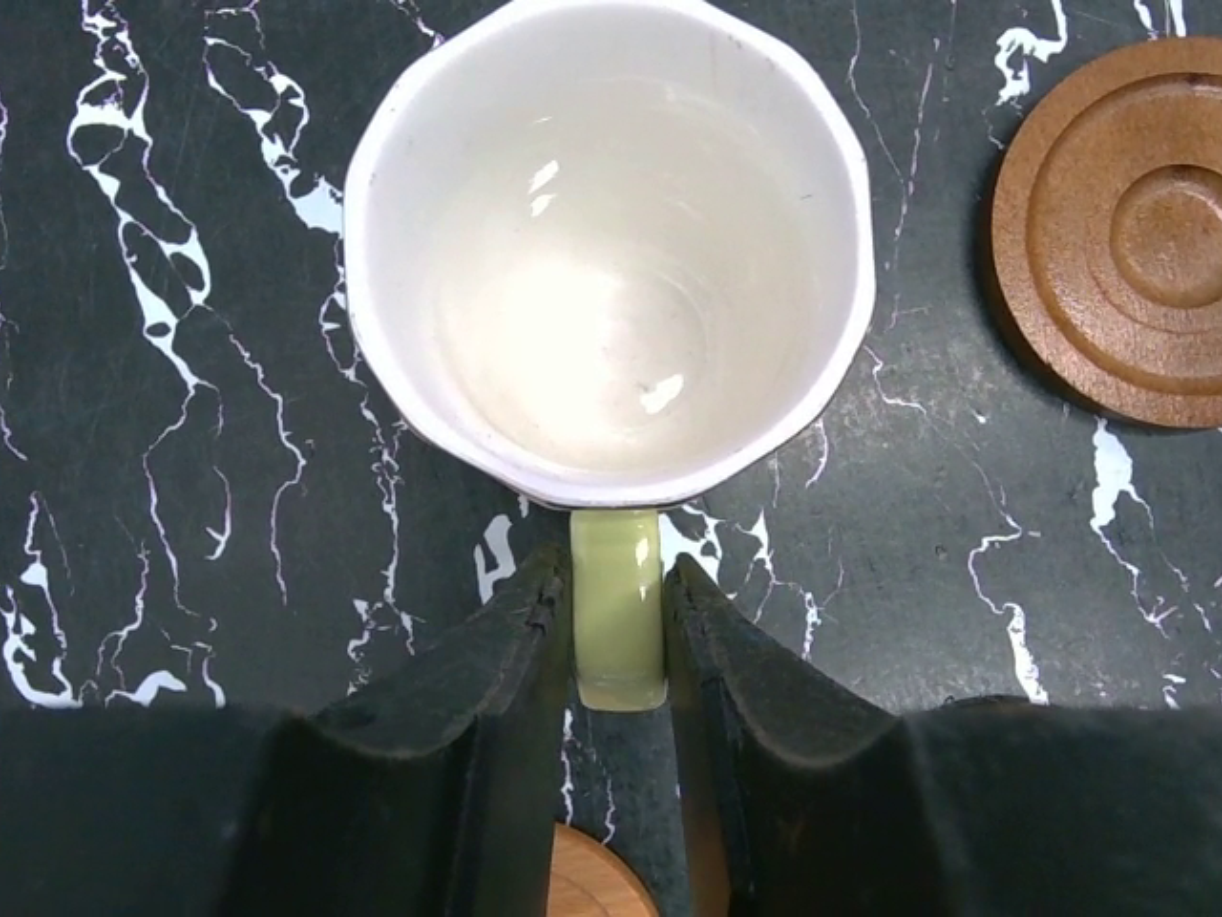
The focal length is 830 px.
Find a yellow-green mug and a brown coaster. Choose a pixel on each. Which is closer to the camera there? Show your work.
Yellow-green mug: pixel (611, 234), depth ~ 16.1 cm
Brown coaster: pixel (1198, 209), depth ~ 23.2 cm
Depths: 16.1 < 23.2
Closer: yellow-green mug
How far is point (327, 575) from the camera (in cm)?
24.3
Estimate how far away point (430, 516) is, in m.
0.24
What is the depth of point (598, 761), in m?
0.24
